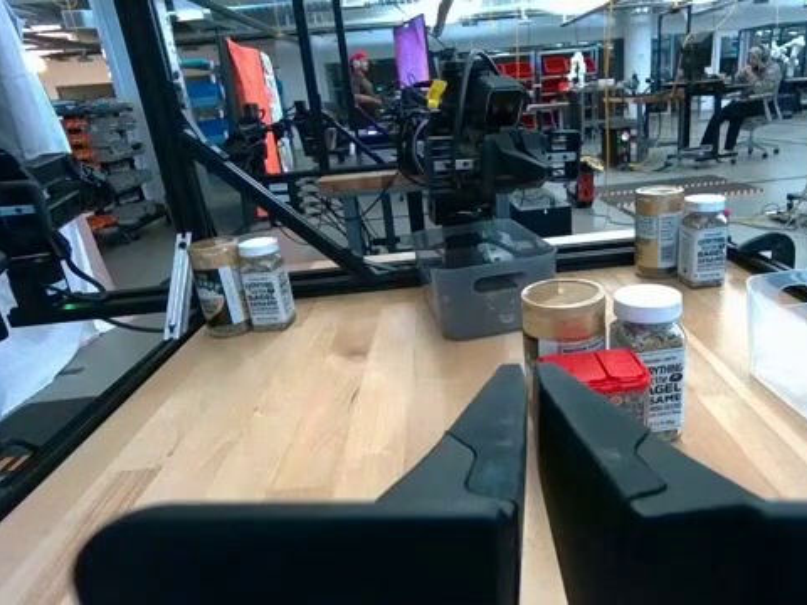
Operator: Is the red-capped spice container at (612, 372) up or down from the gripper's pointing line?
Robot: It's down.
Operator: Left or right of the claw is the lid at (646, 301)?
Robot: I'm going with right.
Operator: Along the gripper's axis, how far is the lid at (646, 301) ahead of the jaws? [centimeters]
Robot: Something like 24.7 centimeters.
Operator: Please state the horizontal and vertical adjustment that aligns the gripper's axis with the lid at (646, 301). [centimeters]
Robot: The gripper should go 10.6 centimeters to the right and 7.2 centimeters down.
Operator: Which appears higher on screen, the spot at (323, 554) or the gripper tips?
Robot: The gripper tips are higher in the picture.
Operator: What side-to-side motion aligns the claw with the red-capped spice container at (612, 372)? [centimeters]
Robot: It's 7.4 centimeters to the right.
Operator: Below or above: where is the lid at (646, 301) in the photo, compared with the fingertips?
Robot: The lid at (646, 301) appears above the fingertips in the photo.
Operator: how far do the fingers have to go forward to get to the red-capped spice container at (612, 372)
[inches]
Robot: Around 7.9 inches forward.
